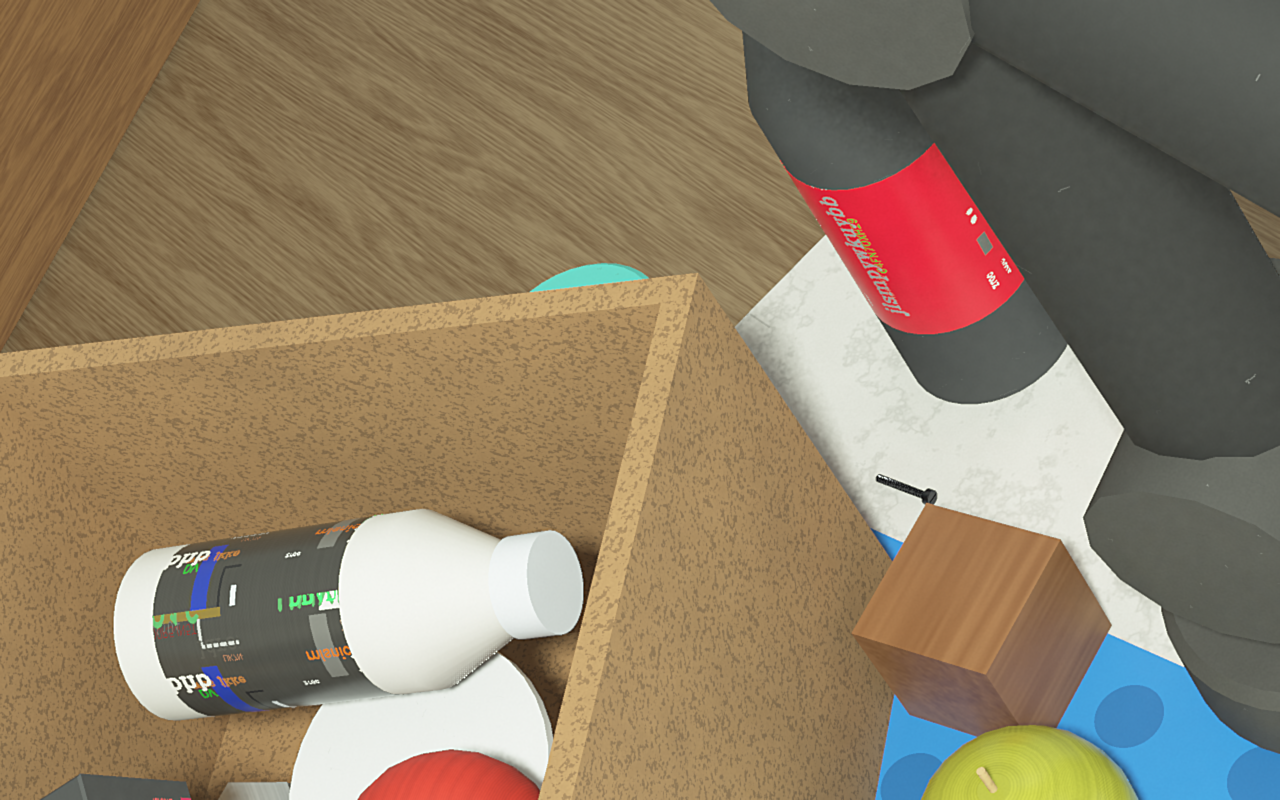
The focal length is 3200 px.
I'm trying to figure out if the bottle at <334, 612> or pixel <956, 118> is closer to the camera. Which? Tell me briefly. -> Pretty sure it's pixel <956, 118>.
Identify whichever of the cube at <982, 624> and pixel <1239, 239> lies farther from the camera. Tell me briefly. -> The cube at <982, 624>, by depth.
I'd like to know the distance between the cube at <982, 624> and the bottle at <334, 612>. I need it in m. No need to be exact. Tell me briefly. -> Close to 0.19 m.
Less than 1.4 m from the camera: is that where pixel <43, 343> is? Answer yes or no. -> no
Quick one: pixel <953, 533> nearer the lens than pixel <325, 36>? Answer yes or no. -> yes
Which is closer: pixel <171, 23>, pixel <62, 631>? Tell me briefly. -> The closer one is pixel <62, 631>.
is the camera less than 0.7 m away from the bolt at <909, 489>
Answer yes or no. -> no
